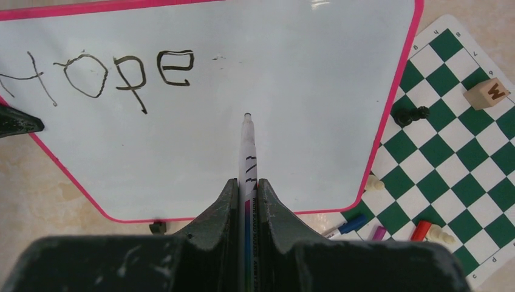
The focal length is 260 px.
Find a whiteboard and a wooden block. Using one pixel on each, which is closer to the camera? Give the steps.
Whiteboard: at (290, 61), depth ~ 21.0 cm
Wooden block: at (487, 93), depth ~ 35.3 cm
Compare the depths: 21.0 < 35.3
Closer: whiteboard
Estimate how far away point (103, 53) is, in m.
0.204
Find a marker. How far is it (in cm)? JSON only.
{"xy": [354, 224], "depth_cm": 37.4}
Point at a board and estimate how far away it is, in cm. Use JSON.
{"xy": [444, 166], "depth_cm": 38.0}
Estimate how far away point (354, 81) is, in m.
0.224
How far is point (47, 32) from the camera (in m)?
0.192
